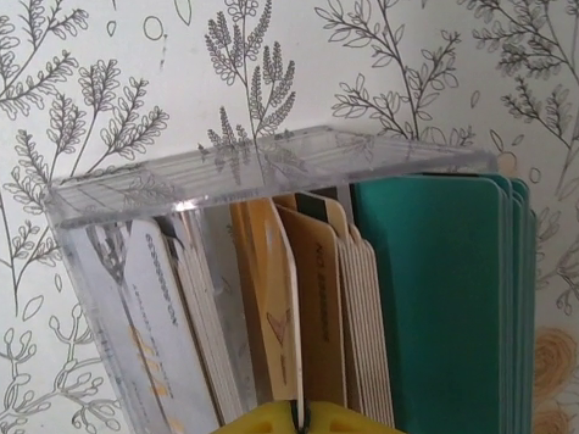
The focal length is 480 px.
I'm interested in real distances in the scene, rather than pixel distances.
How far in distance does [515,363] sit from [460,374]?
1.4 cm

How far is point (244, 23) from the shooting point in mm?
147

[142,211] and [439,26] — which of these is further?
[439,26]

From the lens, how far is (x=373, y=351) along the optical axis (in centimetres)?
11.0

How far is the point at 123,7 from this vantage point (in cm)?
14.1

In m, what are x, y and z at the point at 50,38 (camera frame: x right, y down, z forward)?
(-0.069, -0.051, 0.140)

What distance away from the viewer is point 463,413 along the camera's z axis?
0.120 meters

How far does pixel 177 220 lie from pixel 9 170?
0.246 feet

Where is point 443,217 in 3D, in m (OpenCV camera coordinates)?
(0.034, 0.000, 0.105)

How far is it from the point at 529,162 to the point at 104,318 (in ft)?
0.529

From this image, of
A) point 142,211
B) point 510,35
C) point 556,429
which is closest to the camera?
point 142,211

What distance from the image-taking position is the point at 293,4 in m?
0.148

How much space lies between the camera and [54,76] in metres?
0.143

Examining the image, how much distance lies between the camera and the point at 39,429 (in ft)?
0.576

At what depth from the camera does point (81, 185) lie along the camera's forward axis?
0.146 meters

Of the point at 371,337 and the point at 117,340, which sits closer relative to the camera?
the point at 371,337

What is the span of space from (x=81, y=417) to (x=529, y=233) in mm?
168
